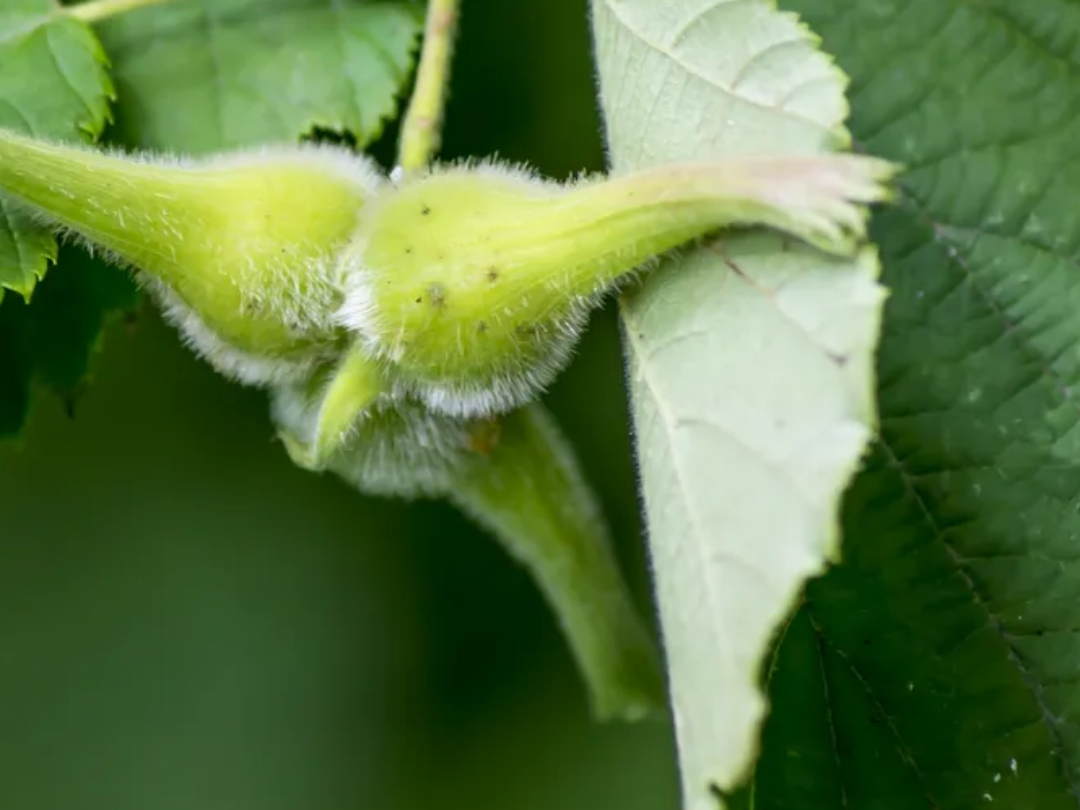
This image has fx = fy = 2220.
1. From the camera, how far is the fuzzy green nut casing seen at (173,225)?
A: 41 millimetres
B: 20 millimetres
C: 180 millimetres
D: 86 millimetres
C
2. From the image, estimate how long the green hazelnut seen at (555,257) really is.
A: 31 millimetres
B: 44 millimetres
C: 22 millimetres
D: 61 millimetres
B
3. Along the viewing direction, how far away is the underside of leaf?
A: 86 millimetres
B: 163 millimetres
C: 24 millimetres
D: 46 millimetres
B
